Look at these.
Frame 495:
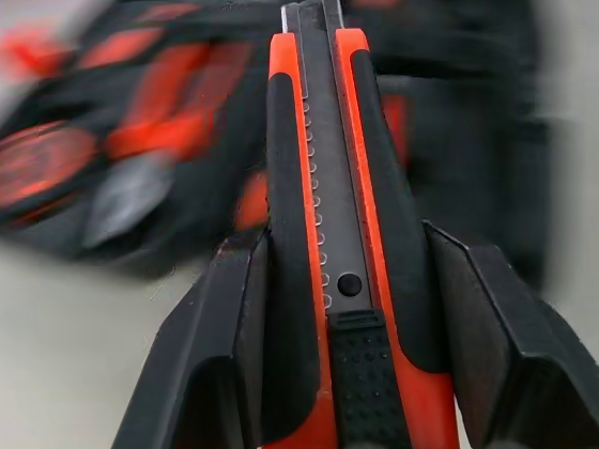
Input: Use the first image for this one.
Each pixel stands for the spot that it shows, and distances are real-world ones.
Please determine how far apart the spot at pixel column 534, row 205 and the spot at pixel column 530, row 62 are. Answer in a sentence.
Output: A string stretched from the spot at pixel column 534, row 205 to the spot at pixel column 530, row 62 would measure 8.6 cm.
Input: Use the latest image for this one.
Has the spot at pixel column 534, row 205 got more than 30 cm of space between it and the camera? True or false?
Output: false
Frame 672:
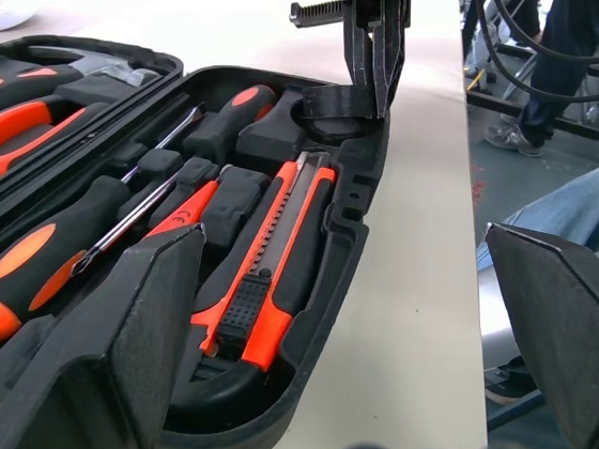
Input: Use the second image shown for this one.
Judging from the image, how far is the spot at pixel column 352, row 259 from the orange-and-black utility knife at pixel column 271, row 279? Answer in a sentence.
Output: The real-world distance between the spot at pixel column 352, row 259 and the orange-and-black utility knife at pixel column 271, row 279 is approximately 3.2 cm.
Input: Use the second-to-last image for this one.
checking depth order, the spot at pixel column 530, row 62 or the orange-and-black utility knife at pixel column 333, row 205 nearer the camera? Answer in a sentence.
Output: Comparing the spot at pixel column 530, row 62 and the orange-and-black utility knife at pixel column 333, row 205, the smaller distance from the camera belongs to the orange-and-black utility knife at pixel column 333, row 205.
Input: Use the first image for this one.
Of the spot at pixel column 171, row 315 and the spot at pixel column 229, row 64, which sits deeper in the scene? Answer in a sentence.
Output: In terms of distance to the camera, between the spot at pixel column 171, row 315 and the spot at pixel column 229, row 64 the larger belongs to the spot at pixel column 229, row 64.
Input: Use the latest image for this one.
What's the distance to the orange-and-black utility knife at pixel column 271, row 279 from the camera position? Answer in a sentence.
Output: The z-distance from the camera to the orange-and-black utility knife at pixel column 271, row 279 is 16.2 cm.
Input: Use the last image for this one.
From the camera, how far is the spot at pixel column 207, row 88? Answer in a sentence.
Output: The distance from the camera to the spot at pixel column 207, row 88 comes out to 29.5 cm.
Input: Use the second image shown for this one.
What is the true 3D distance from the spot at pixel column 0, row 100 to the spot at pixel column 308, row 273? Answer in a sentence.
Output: A straight line from the spot at pixel column 0, row 100 to the spot at pixel column 308, row 273 would be 22.1 cm long.
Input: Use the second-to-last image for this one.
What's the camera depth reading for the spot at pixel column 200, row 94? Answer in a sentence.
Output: The estimated depth of the spot at pixel column 200, row 94 from the camera is 22.8 cm.
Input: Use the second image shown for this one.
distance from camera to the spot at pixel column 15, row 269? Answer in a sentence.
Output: Measured from the camera, the spot at pixel column 15, row 269 is 15.4 cm away.
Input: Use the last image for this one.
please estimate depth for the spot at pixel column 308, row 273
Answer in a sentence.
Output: The camera sees the spot at pixel column 308, row 273 at a depth of 16.6 cm.
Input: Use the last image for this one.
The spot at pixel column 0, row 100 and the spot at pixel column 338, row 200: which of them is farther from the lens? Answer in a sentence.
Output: Seen from the camera, of the spot at pixel column 0, row 100 and the spot at pixel column 338, row 200 the further one is the spot at pixel column 0, row 100.
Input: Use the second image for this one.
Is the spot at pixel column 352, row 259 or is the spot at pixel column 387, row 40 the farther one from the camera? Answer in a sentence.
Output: Depth comparison of the spot at pixel column 352, row 259 and the spot at pixel column 387, row 40: the farther is the spot at pixel column 387, row 40.
